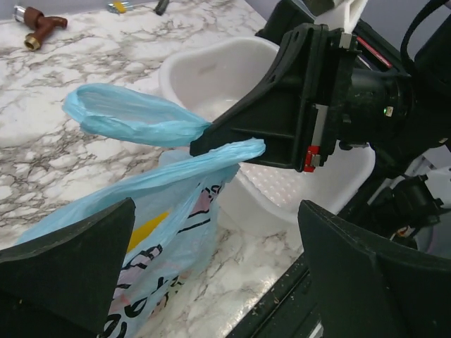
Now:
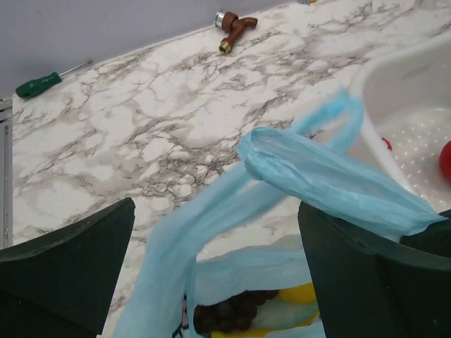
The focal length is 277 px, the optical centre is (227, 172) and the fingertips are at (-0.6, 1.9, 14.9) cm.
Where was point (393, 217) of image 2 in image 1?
[185, 131]
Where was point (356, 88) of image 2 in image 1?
[164, 76]
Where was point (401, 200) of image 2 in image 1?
[185, 116]
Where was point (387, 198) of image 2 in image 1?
[178, 116]
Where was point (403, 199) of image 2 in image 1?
[186, 116]
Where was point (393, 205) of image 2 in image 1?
[182, 122]
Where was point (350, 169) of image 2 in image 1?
[151, 103]
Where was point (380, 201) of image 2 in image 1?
[174, 122]
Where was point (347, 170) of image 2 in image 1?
[150, 104]
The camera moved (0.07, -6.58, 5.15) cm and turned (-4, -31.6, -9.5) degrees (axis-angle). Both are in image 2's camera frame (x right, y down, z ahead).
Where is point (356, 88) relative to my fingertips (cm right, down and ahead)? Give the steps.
In image 1: (164, 76)
Lens distortion: small
With the camera's turn undone = (164, 76) rotated by (4, 31.6, 9.5) degrees = (341, 52)
Shift in y = 52 - 88 = -36 px
Pixels from centre = 52 - 172 = -120 px
Depth = (focal length · move down - pixels from centre · move ahead) / shift = (277 · (-6.58) - (-120) · 5.15) / (-36) = (-1822.66 - (-618)) / (-36) = -1204.66 / (-36) = 33.5 cm
Right of the camera ≈ 15.8 cm
Down from the camera ≈ -10.3 cm
Offset = (right, down, depth) - fingertips = (15.8, -10.3, 33.5) - (-0.6, 1.9, 14.9) = (16.4, -12.2, 18.6) cm
Would the fingertips close on that exact spot? no
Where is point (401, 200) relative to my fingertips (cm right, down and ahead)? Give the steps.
In image 1: (185, 116)
Lens distortion: small
With the camera's turn undone = (185, 116) rotated by (4, 31.6, 9.5) degrees = (358, 96)
Shift in y = 96 - 200 = -104 px
Pixels from centre = 96 - 172 = -76 px
Depth = (focal length · move down - pixels from centre · move ahead) / shift = (277 · (-6.58) - (-76) · 5.15) / (-104) = (-1822.66 - (-391.4)) / (-104) = -1431.26 / (-104) = 13.8 cm
Right of the camera = (x - centre x) · depth / focal length = (401 - 227) · 13.8 / 277 = 8.7 cm
Down from the camera = (y - centre y) · depth / focal length = (200 - 172) · 13.8 / 277 = 1.4 cm
Offset = (right, down, depth) - fingertips = (8.7, 1.4, 13.8) - (-0.6, 1.9, 14.9) = (9.3, -0.5, -1.1) cm
Would the fingertips close on that exact spot? no
